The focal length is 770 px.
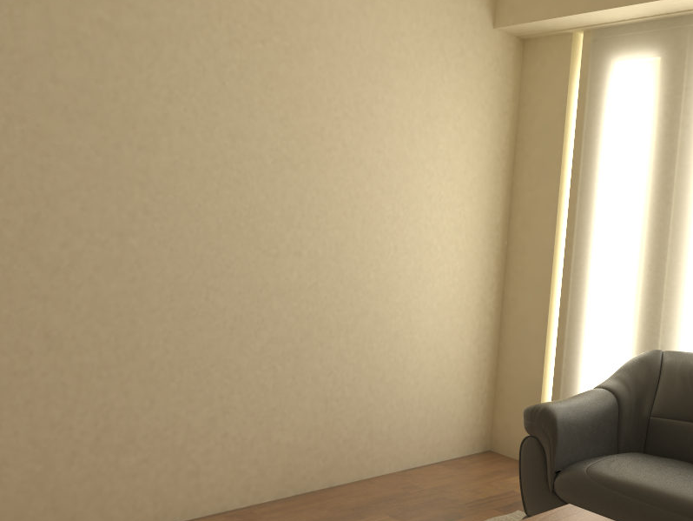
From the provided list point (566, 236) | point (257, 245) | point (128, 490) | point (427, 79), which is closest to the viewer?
point (128, 490)

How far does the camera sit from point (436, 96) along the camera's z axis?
432 centimetres

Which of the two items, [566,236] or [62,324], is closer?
[62,324]

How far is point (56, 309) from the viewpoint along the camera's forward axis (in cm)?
302

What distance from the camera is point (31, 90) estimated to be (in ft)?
9.45

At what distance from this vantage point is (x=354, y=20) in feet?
12.7

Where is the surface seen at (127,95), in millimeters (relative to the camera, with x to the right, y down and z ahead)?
(-893, -672, 3128)

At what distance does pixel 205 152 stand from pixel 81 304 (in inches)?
33.3

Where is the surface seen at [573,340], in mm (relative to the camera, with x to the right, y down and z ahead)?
(1317, 463, 4478)

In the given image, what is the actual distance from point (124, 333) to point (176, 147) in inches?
32.2

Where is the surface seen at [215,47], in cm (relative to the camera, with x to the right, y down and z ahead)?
(-57, -93, 338)

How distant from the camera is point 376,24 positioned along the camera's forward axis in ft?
13.1

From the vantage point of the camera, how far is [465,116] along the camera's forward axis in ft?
14.8

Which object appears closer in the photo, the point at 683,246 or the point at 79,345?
the point at 79,345

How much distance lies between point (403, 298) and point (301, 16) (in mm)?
1601

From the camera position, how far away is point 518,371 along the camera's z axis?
15.7 ft

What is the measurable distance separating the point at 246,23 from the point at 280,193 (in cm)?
79

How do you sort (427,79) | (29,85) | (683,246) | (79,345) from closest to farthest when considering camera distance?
(29,85) → (79,345) → (683,246) → (427,79)

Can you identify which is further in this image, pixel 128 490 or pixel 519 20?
pixel 519 20

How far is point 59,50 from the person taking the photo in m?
2.93

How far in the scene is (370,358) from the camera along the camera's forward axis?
164 inches

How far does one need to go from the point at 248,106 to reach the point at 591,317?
2.29 meters

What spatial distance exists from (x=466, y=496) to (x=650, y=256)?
5.29 ft
